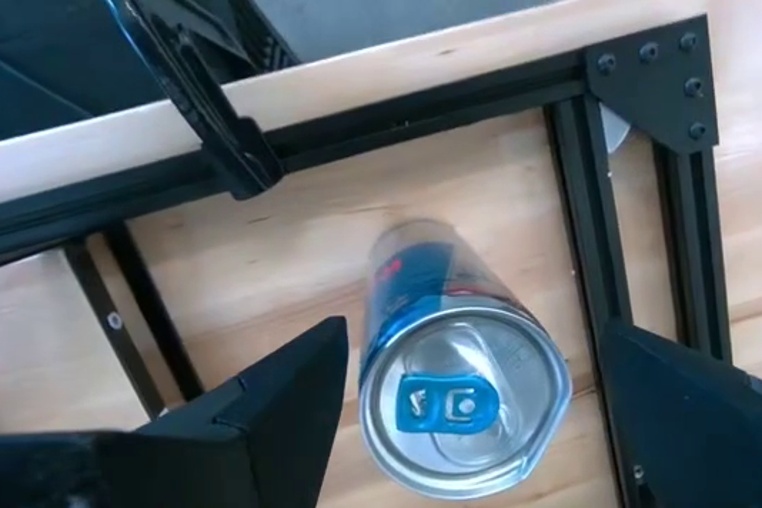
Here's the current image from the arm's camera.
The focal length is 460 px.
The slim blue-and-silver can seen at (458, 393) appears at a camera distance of 4.4 inches.
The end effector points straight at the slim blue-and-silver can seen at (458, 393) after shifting 0.3 inches to the left and 0.5 inches down.
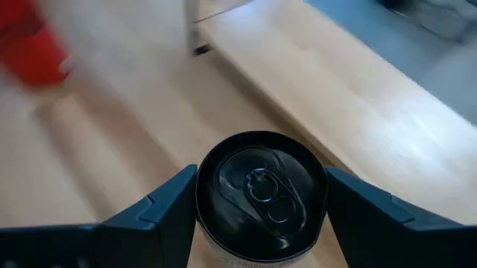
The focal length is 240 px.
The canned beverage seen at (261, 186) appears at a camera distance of 3.7 inches.
